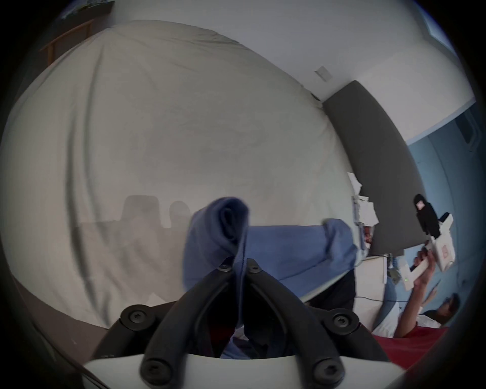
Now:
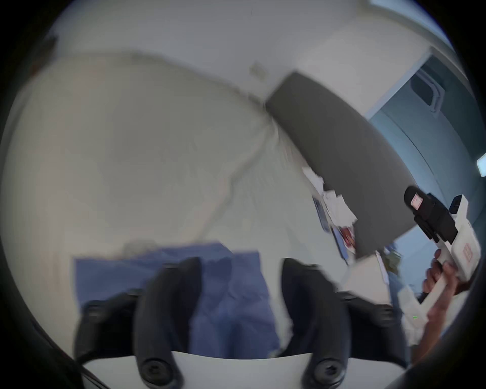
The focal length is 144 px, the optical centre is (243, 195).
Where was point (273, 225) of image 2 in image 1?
[331, 210]
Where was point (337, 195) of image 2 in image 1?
[369, 201]
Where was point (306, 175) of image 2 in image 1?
[349, 178]
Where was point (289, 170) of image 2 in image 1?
[340, 171]
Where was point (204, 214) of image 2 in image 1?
[304, 195]
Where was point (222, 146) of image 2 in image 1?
[305, 145]
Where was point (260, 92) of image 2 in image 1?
[320, 93]
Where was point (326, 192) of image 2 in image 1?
[361, 196]
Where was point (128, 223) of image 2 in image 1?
[272, 193]
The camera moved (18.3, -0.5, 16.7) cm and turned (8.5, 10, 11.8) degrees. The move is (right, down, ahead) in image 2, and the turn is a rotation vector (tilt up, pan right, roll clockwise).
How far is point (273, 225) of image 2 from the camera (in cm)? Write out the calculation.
In image 1: (331, 210)
Lens distortion: too large to triangulate
Depth by eye: about 35.9 cm
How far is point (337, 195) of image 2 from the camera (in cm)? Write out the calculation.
In image 1: (369, 201)
Lens distortion: too large to triangulate
Depth by eye: about 71.1 cm
